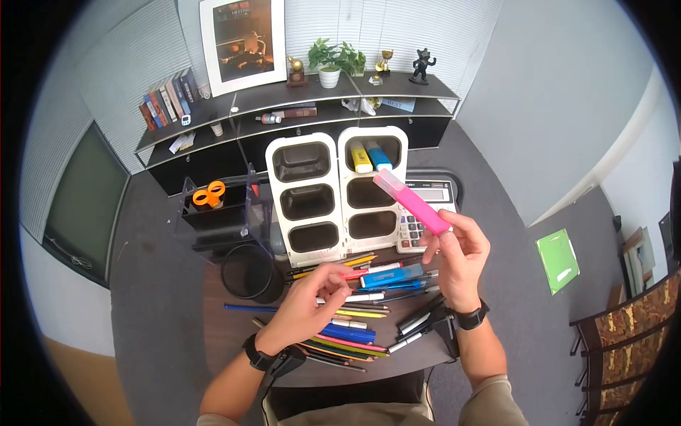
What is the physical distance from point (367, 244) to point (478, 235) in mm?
211

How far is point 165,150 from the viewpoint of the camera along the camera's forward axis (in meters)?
0.949

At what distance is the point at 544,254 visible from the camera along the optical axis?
1.261m

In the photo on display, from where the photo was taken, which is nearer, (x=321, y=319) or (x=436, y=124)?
(x=321, y=319)

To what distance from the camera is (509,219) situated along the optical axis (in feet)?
4.645

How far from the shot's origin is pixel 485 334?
0.903 feet

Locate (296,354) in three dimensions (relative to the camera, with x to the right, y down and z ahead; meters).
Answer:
(-0.091, 0.225, 0.280)

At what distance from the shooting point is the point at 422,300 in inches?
15.20

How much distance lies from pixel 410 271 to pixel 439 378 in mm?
912

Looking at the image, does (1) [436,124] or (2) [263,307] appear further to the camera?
(1) [436,124]

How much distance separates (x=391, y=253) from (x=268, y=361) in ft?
1.003

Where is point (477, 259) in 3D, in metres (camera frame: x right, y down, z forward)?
(0.166, 0.067, 0.257)

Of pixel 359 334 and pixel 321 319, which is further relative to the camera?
pixel 359 334

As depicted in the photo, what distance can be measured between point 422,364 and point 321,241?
0.306 m

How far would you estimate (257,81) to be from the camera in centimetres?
105.1

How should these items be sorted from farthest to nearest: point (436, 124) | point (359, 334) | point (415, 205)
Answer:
point (436, 124) > point (359, 334) > point (415, 205)

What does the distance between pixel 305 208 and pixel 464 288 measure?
27.6cm

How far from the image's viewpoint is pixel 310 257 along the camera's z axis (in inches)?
15.06

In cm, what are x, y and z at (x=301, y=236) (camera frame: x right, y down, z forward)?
(-9.0, 4.4, 36.2)

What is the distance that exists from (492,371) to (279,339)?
388mm

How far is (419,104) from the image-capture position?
4.532 feet

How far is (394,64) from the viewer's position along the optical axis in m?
1.254

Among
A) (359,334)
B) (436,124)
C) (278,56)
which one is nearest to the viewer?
(359,334)
